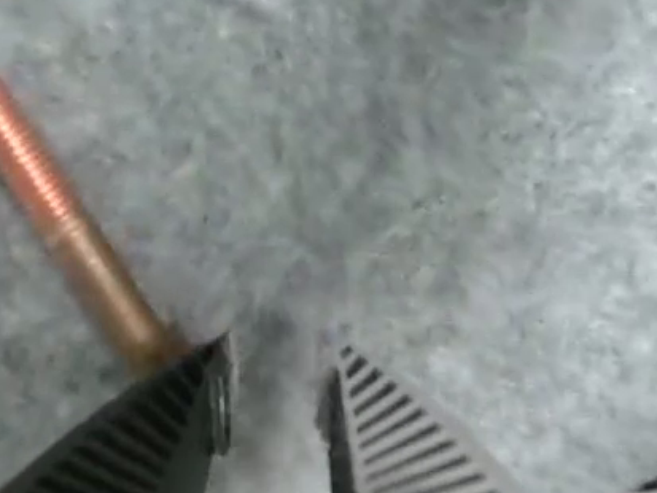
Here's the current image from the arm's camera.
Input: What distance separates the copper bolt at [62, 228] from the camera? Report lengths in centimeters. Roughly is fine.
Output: 13 cm
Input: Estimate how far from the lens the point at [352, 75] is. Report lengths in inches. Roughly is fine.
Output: 5 in
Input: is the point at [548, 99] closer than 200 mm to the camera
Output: yes
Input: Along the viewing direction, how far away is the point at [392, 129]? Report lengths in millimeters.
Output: 124 mm
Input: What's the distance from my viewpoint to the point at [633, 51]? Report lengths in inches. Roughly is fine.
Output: 5 in
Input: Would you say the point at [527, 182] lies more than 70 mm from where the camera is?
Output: yes
